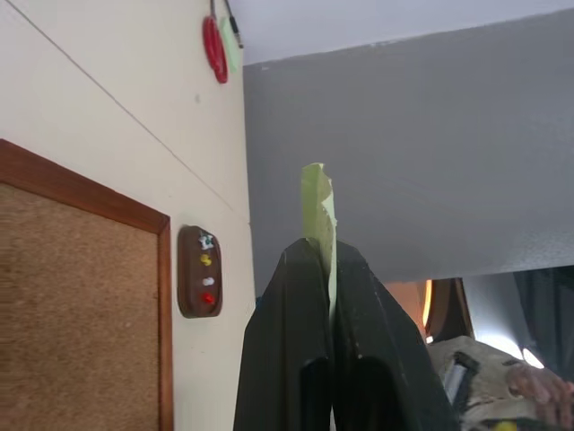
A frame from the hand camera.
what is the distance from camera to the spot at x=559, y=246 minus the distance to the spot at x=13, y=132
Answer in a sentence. Taking the spot at x=13, y=132 as the reference, the spot at x=559, y=246 is farther away by 50.2 centimetres.
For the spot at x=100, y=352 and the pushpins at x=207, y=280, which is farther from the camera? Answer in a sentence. In this photo, of the spot at x=100, y=352 and the pushpins at x=207, y=280, the more distant one is the pushpins at x=207, y=280.
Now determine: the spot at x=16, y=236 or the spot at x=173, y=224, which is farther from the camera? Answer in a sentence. Between the spot at x=16, y=236 and the spot at x=173, y=224, the more distant from the lens is the spot at x=173, y=224.
